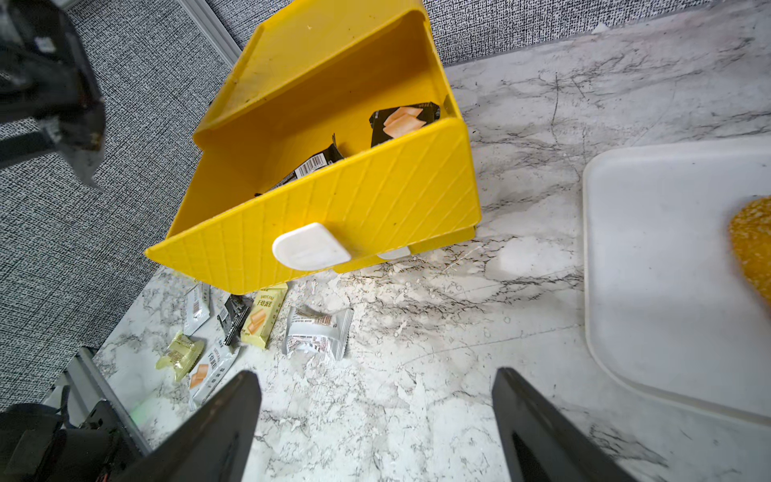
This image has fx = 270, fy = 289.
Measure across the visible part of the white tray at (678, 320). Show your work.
Actual size ≈ 22.4 cm
Edge pixels: (677, 143), (677, 402)
Apparent size = 402 - 143 = 259 px
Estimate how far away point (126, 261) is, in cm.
63.4
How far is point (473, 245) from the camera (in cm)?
31.4
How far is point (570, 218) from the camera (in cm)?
28.3
